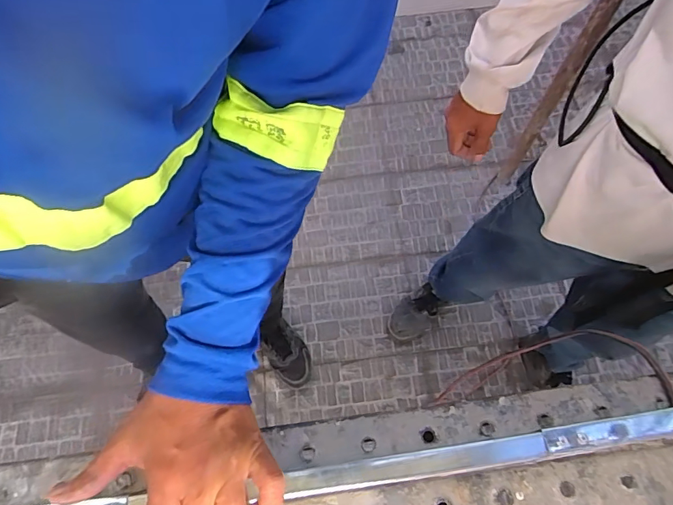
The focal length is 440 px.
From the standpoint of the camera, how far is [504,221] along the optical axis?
2.284 feet

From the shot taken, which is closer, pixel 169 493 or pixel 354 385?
pixel 169 493

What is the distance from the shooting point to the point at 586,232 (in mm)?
545

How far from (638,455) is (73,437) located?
4.154 feet

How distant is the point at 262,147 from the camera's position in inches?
12.71

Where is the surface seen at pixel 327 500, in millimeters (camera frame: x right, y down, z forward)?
(-7, 196, 340)

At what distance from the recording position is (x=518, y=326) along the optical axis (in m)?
1.320

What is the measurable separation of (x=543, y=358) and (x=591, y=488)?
873mm

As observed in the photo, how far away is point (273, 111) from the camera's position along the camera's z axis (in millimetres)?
313

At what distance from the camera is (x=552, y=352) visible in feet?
3.527

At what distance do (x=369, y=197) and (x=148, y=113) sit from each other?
131.4 cm

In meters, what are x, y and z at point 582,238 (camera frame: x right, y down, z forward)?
(0.304, -0.015, 0.550)

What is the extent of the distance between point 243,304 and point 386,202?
1215mm

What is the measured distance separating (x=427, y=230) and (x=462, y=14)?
100.6cm

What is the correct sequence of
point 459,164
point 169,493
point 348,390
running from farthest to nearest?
point 459,164 → point 348,390 → point 169,493

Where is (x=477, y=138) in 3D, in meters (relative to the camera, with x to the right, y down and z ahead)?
(0.193, -0.154, 0.616)

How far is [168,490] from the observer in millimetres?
277

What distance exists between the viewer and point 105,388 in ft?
3.988

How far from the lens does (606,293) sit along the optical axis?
73.4 cm

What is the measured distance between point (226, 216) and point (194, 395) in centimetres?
13.2

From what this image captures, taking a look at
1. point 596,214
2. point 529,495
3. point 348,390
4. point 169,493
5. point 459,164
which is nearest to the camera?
point 169,493

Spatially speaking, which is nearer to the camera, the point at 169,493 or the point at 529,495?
the point at 169,493

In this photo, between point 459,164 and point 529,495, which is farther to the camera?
point 459,164
